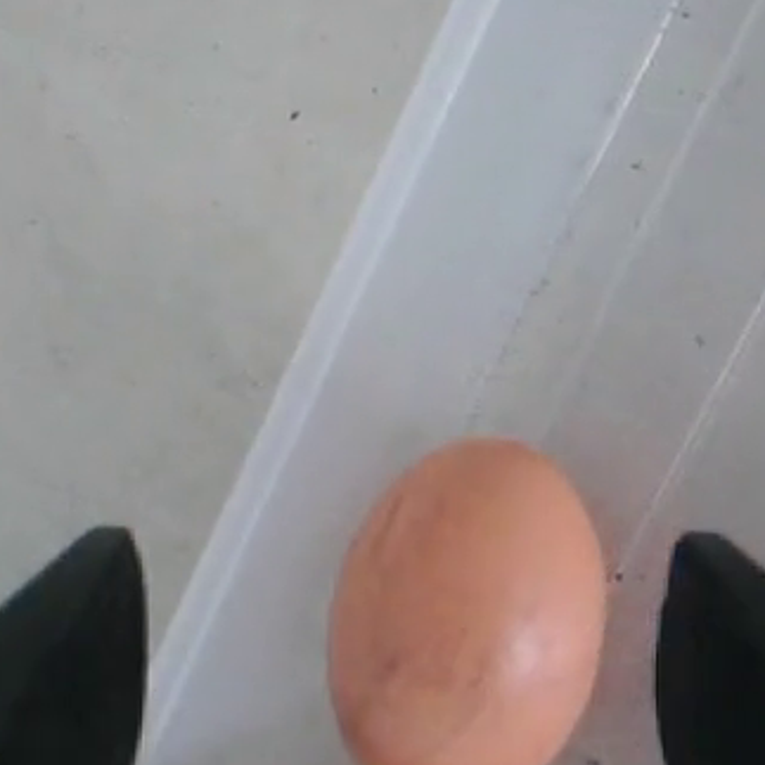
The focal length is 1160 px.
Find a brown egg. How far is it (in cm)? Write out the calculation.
Position in the image: (470, 605)
Opposite edges: (335, 602), (598, 654)
Span in the image = sqrt((598 - 335)^2 + (654 - 602)^2) = 268 px
Physical span: about 4.1 cm
Distance = focal length * physical span / span in the image = 1160 * 4.1 / 268 = 17.7 cm
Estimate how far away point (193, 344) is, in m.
0.249
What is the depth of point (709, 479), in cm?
19.5
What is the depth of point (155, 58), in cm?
25.8
